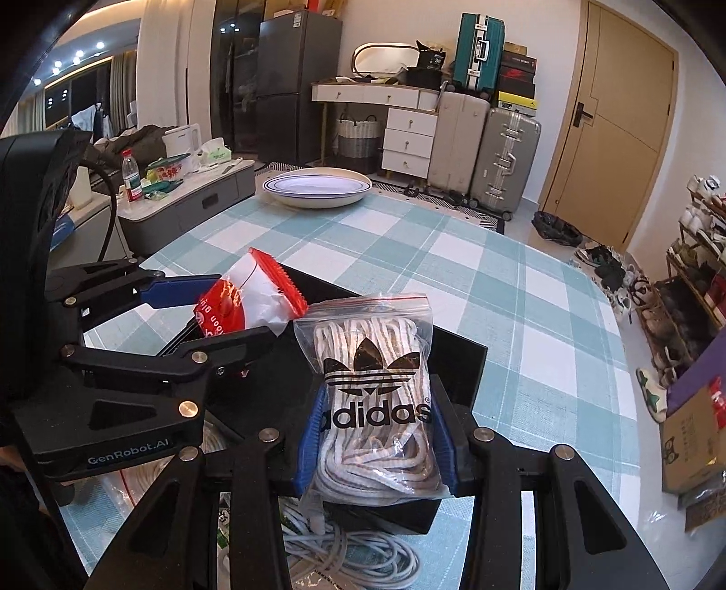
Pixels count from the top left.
> Looking at this photo, what's the depth of point (194, 422), in inches? Tell me briefly.
The depth of point (194, 422) is 2.9 inches.
> Estimate depth: point (393, 129). [inches] Tell me briefly.
Point (393, 129) sits 63.2 inches from the camera.
> whats closer to the camera point (337, 353) or point (401, 164)
Answer in a sentence.
When point (337, 353) and point (401, 164) are compared by distance to the camera, the closer is point (337, 353).
> whats closer to the camera point (605, 282) or point (393, 336)
Answer in a sentence.
In the depth comparison of point (605, 282) and point (393, 336), the closer one is point (393, 336).
> Distance of point (478, 248) from camera < 30 inches? Reply YES or NO.
YES
> Find the distance between point (478, 248) and point (393, 336). [inches] Answer in a sentence.
In the real scene, point (478, 248) and point (393, 336) are separated by 13.8 inches, point to point.
> Distance between point (194, 422) and point (337, 353) please
[inches] Answer in a sentence.
The real-world distance between point (194, 422) and point (337, 353) is approximately 2.6 inches.
